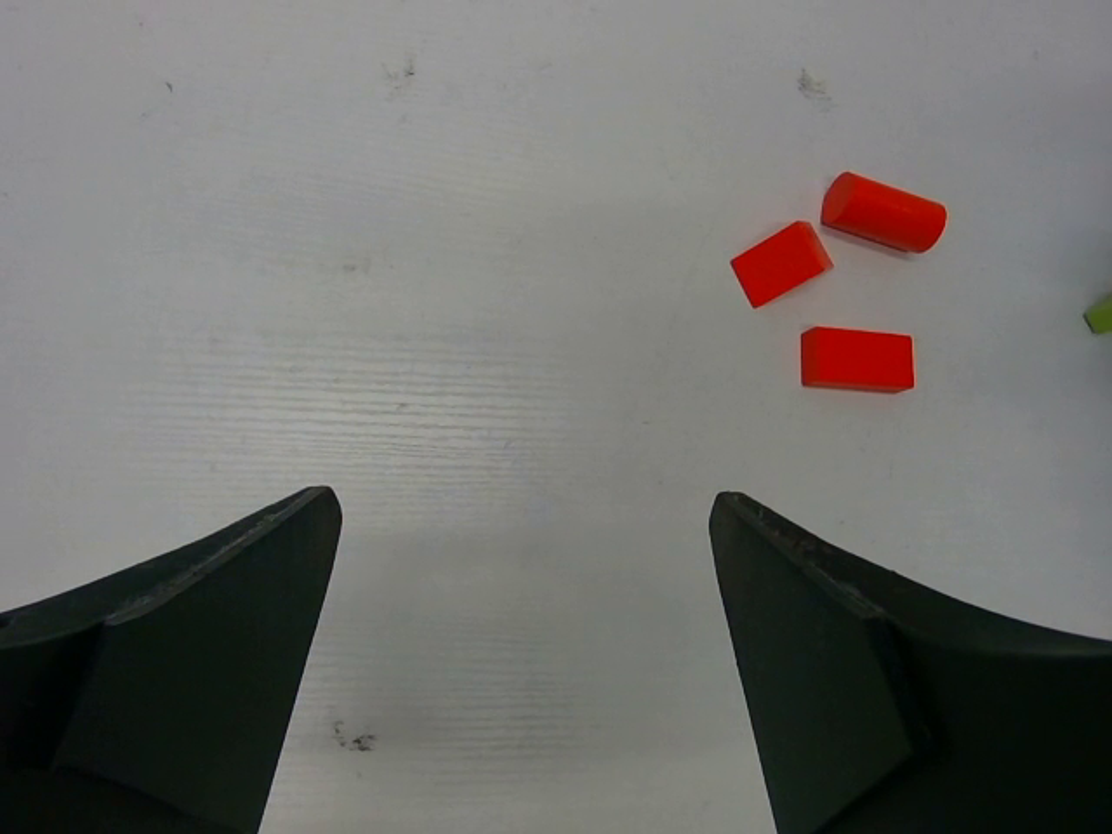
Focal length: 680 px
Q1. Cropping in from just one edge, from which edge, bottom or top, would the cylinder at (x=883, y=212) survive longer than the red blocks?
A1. bottom

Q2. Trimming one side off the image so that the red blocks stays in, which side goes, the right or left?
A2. left

